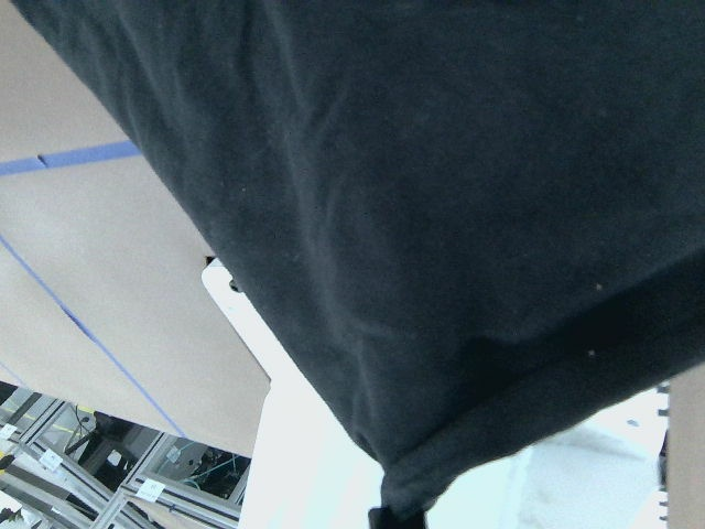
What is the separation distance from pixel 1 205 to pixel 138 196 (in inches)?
7.03

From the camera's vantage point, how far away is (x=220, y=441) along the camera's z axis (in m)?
0.611

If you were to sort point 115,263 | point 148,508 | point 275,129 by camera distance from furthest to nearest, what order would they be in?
point 148,508 → point 115,263 → point 275,129

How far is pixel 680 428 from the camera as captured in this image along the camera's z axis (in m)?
0.259

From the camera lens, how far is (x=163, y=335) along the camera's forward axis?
461 mm

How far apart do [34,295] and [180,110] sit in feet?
1.430

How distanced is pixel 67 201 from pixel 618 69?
36.1 centimetres

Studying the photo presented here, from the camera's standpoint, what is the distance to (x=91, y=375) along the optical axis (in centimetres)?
64.4

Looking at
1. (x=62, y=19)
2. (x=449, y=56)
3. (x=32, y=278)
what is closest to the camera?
(x=449, y=56)

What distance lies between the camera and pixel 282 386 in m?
0.388

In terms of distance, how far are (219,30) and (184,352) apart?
0.344m

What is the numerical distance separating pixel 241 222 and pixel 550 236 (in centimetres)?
11.9

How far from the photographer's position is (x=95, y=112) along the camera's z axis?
287 millimetres

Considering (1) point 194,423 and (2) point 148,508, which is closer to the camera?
(1) point 194,423

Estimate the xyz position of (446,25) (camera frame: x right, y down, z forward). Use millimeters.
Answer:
(28, -70, 151)

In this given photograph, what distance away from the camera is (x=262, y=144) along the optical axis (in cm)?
19.5

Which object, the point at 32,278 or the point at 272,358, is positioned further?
the point at 32,278

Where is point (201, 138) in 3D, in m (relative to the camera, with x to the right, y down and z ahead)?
(-0.060, -0.049, 0.201)

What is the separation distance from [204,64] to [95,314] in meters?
0.384

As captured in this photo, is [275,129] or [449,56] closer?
[449,56]

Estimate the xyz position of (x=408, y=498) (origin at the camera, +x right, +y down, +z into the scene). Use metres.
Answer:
(0.017, 0.075, 0.162)

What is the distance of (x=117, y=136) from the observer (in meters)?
0.293

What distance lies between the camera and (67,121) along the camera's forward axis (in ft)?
0.996
